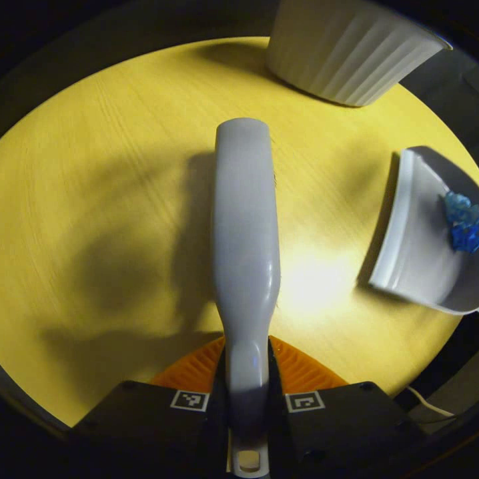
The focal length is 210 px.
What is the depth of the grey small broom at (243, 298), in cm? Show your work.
True span ≈ 2.9 cm
Edges: (216, 299), (277, 297)
Span in the image = √((277 - 216)² + (299 - 297)²) = 61 px
Distance = focal length · true span / span in the image = 210 · 2.9 / 61 = 10.0 cm
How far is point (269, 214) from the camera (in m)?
0.103
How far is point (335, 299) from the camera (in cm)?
15.2
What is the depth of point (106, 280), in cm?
12.6
